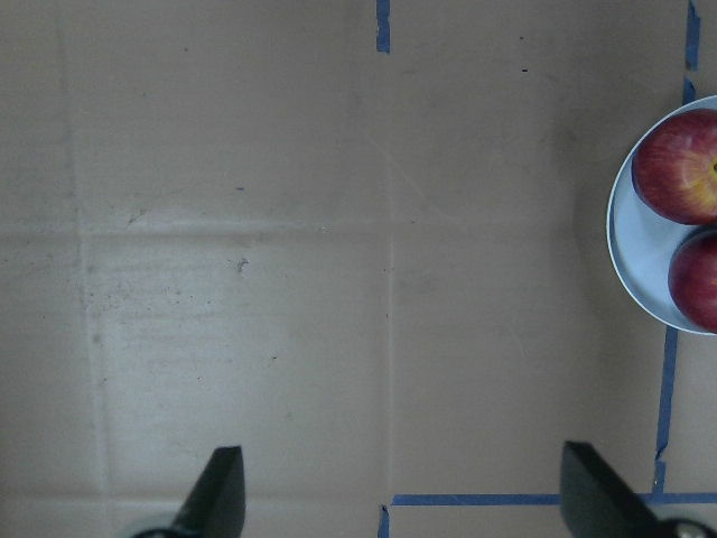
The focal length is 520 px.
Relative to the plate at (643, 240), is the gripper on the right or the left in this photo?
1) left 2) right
1
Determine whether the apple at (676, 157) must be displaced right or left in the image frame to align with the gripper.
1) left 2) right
1
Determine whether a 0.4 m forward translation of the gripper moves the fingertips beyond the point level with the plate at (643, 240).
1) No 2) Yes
2
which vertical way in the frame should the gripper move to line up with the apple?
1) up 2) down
1
